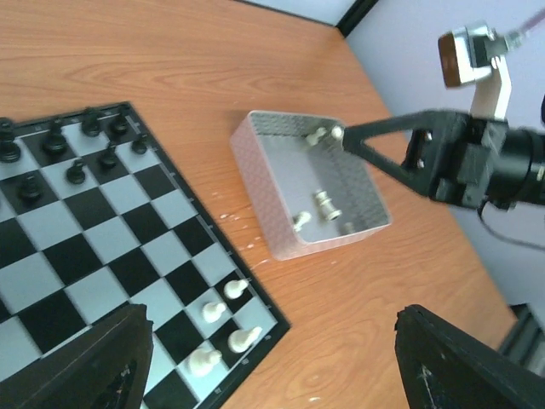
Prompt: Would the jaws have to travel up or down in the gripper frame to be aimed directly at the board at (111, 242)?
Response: down

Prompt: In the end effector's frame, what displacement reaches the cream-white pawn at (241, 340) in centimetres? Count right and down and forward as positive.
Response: (-2.6, 14.4, 13.0)

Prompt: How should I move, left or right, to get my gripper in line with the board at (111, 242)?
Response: left

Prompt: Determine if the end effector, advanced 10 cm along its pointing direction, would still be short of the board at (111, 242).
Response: yes

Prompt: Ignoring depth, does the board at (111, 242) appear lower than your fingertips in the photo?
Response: no

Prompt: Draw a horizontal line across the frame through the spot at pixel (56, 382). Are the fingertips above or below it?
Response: above

